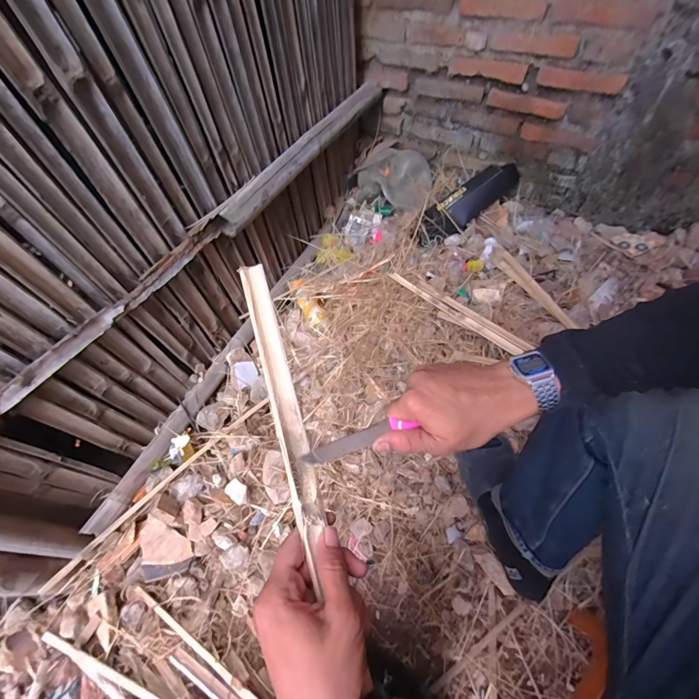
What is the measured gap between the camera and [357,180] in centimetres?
122.7

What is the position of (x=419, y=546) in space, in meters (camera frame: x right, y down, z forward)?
(0.146, 0.410, 0.728)

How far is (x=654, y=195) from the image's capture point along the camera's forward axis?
1005mm

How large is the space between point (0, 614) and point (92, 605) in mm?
175

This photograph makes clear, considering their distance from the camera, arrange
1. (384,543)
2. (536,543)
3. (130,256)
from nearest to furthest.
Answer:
(536,543)
(130,256)
(384,543)

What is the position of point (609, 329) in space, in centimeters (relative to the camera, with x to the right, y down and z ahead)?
(24.5, -1.9, 32.9)

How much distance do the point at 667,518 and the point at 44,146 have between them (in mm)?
883

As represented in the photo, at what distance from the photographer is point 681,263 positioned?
99.8 centimetres

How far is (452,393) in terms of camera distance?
32.3cm

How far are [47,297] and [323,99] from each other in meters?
0.858

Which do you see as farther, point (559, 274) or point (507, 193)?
point (507, 193)

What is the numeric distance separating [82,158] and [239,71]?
0.380m

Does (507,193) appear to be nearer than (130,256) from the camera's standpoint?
No

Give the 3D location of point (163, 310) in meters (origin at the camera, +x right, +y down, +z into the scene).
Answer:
(-0.390, -0.082, 0.733)

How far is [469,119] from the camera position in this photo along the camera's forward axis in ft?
3.665

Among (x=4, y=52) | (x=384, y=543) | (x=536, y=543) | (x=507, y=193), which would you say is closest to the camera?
(x=4, y=52)

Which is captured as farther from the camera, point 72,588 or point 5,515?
point 72,588

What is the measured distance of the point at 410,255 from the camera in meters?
1.024

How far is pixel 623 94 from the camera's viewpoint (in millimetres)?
877

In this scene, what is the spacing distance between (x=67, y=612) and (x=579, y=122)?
1.657m

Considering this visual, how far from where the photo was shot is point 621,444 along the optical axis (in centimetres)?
38.3

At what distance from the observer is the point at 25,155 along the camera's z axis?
470 mm

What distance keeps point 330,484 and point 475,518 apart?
319 millimetres
